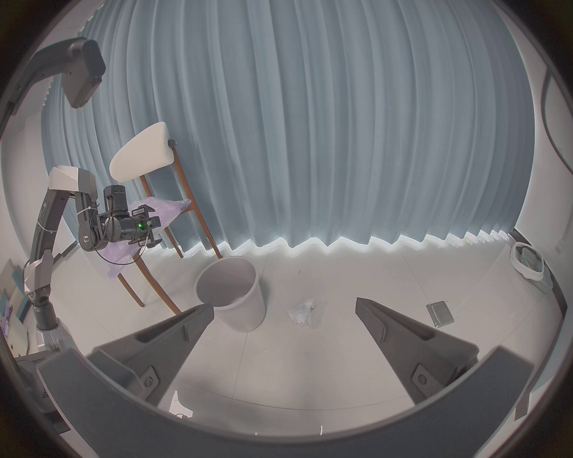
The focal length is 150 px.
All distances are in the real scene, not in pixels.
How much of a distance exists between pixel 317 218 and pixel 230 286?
0.540 meters

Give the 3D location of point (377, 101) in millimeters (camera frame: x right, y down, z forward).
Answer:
(356, -506, 444)

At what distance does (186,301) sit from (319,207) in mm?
799

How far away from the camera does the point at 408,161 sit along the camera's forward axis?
1.823 feet

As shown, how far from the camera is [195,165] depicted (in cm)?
64.5

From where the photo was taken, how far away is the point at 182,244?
881mm

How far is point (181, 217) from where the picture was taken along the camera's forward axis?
0.817 metres

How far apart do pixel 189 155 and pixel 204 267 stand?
1.950 feet

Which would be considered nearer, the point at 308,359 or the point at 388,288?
the point at 308,359

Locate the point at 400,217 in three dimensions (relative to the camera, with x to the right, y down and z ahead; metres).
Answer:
(0.612, -0.063, 0.721)

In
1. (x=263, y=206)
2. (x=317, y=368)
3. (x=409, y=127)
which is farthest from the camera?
(x=263, y=206)

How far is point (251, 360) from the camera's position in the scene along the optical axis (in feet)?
1.383

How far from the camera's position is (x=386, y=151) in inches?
22.08

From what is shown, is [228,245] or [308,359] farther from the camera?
[228,245]

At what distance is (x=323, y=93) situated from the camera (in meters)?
0.472

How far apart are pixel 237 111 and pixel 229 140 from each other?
4.97 inches

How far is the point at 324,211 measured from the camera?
77.0cm

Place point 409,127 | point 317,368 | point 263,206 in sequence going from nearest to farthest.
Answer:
point 317,368, point 409,127, point 263,206

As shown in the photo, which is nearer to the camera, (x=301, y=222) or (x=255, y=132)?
(x=255, y=132)

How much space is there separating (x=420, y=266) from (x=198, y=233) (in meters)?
1.291

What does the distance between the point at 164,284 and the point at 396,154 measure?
133.2cm

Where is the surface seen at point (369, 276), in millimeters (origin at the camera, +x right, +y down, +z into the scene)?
(398, 224, 670)

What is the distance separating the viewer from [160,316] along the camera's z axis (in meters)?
0.534
